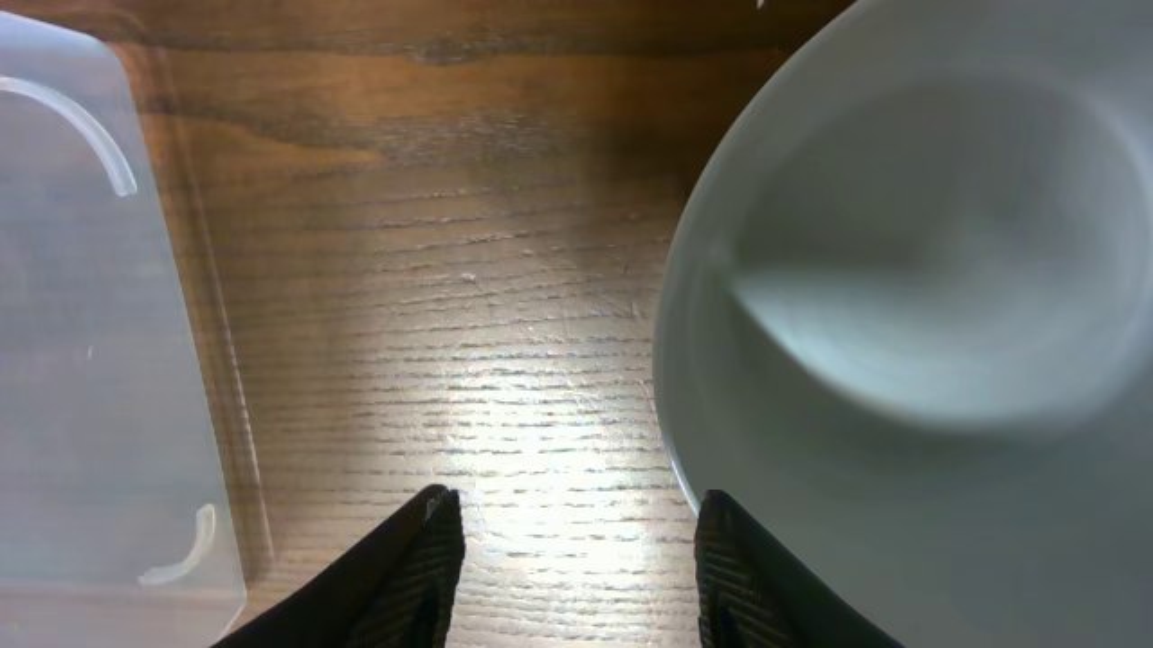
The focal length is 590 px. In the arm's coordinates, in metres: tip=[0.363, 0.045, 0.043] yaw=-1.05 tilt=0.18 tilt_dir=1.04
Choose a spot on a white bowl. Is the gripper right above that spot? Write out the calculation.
White bowl: pixel (919, 270)
Where the gripper would land: (591, 401)
Gap right in the picture ≈ 0.072 m
Gap up in the picture ≈ 0.036 m
Picture right, in the arm's axes = (cos(yaw), sin(yaw)) = (cos(-1.05), sin(-1.05)) = (0.498, -0.867)
Picture up, in the arm's axes = (-sin(yaw), cos(yaw)) = (0.867, 0.498)
Move = gap right · picture right + gap up · picture up = 0.072 · (0.498, -0.867) + 0.036 · (0.867, 0.498) = (0.067, -0.044) m
Target = tip + move = (0.363, 0.045) + (0.067, -0.044) = (0.430, 0.001) m
Distance to move = √(0.067² + (-0.044)²) = 0.080 m
Lined up (within 0.02 m)? 0.080 ≥ 0.02, so no
